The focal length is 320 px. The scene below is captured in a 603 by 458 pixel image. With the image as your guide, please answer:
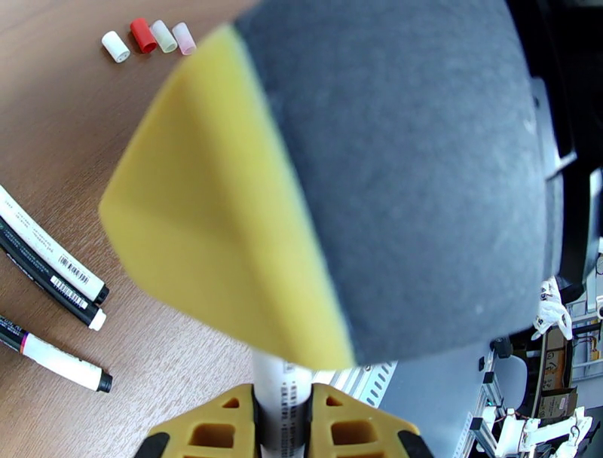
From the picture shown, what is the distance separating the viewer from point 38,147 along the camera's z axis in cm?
16.5

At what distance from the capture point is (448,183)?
1.02 inches

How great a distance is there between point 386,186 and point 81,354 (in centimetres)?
21.2

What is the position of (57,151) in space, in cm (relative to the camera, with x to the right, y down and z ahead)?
(-16.5, -6.3, 17.5)

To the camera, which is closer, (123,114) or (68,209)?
(68,209)

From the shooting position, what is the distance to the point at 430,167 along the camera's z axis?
0.03 m

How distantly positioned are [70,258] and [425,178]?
201mm

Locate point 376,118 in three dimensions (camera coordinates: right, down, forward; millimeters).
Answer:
(7, -10, 24)

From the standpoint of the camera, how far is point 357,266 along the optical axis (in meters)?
0.03

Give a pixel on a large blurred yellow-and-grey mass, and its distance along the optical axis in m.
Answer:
(362, 165), 0.025 m

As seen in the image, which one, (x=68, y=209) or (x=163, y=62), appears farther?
(x=163, y=62)

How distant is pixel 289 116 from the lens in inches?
0.91

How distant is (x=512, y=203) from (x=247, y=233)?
1.14 inches

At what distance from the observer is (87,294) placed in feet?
0.54

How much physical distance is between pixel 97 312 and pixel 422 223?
0.20m

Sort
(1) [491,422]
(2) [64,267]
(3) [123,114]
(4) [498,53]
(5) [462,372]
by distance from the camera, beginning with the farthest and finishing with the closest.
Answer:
(1) [491,422], (5) [462,372], (3) [123,114], (2) [64,267], (4) [498,53]

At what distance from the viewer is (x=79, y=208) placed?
182 mm

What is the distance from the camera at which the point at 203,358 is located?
21.6 cm
